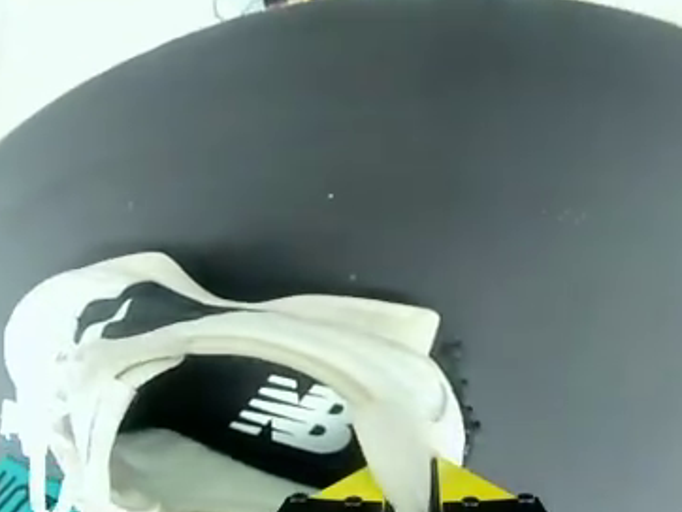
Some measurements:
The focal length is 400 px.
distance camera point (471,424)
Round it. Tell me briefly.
Roughly 22 cm.
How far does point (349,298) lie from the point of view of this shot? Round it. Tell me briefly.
Approximately 20 cm.
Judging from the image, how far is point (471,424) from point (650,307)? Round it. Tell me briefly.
Looks like 13 cm.
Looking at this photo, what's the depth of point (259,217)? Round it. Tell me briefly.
About 22 cm from the camera.
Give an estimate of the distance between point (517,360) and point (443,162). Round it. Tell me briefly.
My estimate is 12 cm.
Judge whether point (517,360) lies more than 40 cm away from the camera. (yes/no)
no
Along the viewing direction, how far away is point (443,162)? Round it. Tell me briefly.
Around 19 cm.
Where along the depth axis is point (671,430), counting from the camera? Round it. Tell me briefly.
Point (671,430) sits about 18 cm away.
